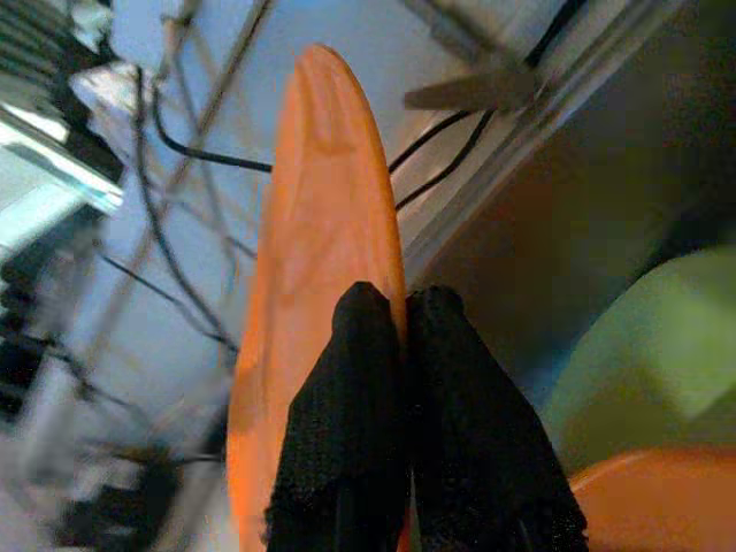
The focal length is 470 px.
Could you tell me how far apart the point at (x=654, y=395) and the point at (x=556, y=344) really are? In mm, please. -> ~103 millimetres
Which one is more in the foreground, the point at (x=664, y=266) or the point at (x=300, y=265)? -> the point at (x=300, y=265)
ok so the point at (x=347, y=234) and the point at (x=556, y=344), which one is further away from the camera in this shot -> the point at (x=556, y=344)
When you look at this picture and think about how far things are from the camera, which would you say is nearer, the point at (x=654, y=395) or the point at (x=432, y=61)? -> the point at (x=654, y=395)
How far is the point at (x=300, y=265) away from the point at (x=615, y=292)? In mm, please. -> ~280 millimetres
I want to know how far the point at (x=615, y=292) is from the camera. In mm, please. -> ~361 millimetres
